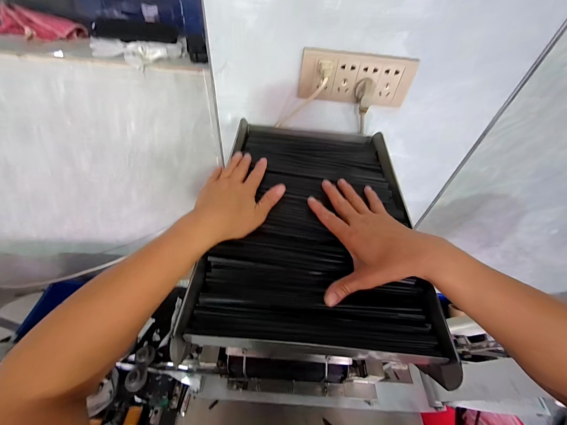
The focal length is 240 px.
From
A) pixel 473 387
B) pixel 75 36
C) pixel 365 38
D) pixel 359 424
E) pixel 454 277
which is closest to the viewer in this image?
pixel 454 277

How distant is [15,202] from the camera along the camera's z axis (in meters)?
0.811

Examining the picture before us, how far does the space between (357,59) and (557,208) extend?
95.5 cm

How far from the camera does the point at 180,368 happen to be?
22.24 inches

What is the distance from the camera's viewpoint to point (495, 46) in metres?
0.404

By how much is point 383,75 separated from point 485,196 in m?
0.627

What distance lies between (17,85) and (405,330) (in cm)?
87.5

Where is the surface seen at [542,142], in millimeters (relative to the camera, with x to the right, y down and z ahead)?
(709, -193, 662)

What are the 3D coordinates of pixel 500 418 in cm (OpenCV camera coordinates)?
(54.8, 51.9, 60.9)

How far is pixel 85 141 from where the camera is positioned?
2.075ft

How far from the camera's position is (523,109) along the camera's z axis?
54.1 cm

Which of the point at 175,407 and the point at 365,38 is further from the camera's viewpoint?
the point at 175,407

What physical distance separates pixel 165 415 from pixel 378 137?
0.777m

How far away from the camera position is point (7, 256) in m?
1.015

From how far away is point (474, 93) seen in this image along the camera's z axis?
0.456 meters

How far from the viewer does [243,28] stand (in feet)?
1.244

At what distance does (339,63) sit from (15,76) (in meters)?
0.685

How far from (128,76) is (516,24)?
0.709m

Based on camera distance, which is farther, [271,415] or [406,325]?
[271,415]

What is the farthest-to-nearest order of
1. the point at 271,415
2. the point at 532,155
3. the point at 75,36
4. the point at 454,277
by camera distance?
the point at 271,415 > the point at 532,155 > the point at 75,36 > the point at 454,277

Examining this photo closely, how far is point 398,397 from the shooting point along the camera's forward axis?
0.623 m

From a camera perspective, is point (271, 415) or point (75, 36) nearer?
point (75, 36)

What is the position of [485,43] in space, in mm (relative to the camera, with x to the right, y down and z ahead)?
(341, -286, 408)
